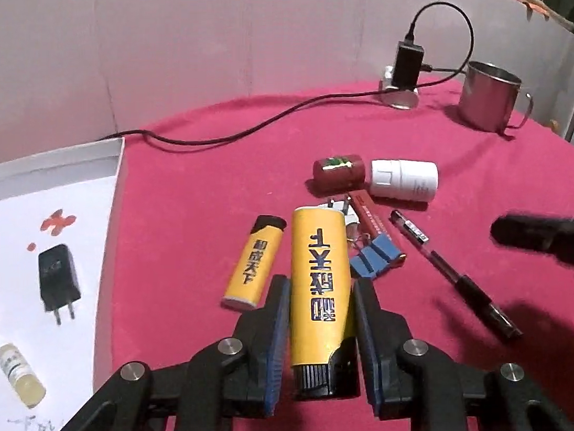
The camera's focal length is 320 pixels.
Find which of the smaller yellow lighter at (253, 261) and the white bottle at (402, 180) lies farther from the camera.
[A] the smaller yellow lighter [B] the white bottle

[B]

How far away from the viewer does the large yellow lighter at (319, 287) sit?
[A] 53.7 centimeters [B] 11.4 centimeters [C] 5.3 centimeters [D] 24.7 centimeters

[B]

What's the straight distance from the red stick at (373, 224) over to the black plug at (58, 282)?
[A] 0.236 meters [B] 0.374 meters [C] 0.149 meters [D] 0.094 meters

[A]

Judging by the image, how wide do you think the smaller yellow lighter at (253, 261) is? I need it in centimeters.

2.3 centimeters

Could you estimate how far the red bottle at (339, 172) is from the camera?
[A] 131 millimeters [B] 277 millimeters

[B]

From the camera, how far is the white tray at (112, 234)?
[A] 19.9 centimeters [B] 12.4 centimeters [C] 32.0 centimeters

[A]

